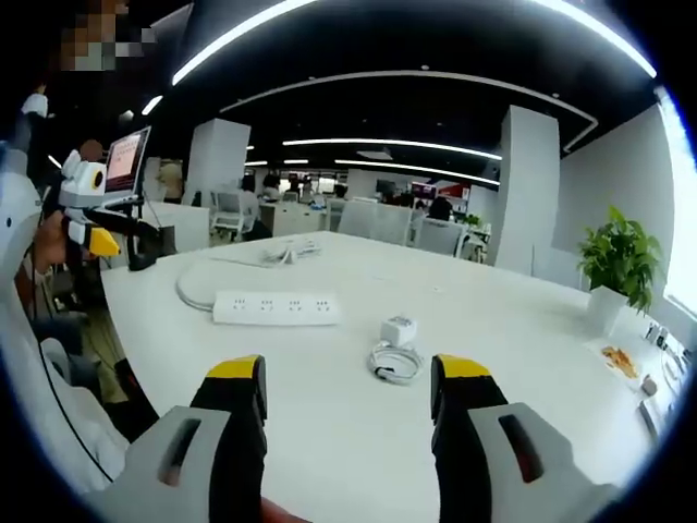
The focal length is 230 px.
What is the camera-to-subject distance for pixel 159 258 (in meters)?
0.527

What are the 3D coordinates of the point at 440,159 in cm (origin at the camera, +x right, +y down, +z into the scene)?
(210.7, -228.7, 455.0)

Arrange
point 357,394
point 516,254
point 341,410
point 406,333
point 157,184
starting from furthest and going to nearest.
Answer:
point 157,184, point 516,254, point 406,333, point 357,394, point 341,410

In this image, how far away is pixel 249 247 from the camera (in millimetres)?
780

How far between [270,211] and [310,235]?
2.356 metres

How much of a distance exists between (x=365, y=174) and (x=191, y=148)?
13.491 ft

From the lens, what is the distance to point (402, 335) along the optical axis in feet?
1.003

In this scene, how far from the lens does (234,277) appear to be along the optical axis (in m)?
0.498

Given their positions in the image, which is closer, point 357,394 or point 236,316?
point 357,394

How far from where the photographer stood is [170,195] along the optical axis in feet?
12.385

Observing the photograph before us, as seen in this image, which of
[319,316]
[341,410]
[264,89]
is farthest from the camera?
[264,89]

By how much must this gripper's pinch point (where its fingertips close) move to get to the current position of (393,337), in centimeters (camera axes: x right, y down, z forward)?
(5.4, 5.2, 18.1)

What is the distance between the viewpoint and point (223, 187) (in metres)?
3.999

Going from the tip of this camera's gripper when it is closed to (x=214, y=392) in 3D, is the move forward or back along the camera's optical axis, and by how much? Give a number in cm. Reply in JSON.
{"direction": "back", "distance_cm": 6.0}

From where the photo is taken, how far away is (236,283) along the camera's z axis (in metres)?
0.466

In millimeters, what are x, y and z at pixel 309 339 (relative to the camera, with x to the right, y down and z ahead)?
(-54, 113, 316)

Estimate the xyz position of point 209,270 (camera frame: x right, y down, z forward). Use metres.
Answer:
(-0.350, 0.025, 0.512)

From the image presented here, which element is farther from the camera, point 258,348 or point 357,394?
point 258,348

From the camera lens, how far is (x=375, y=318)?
1.315 ft

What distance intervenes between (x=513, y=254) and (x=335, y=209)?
6.634ft

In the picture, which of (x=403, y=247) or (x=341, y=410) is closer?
(x=341, y=410)

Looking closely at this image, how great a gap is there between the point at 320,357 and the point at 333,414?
0.095m

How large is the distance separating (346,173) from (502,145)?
3452mm

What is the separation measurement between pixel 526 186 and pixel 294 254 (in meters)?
2.592

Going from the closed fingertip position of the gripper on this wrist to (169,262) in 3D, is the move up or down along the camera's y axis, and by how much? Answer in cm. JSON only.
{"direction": "up", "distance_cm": 5.2}

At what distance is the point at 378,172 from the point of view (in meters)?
4.969

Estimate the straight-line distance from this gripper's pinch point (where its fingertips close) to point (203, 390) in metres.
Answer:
0.091
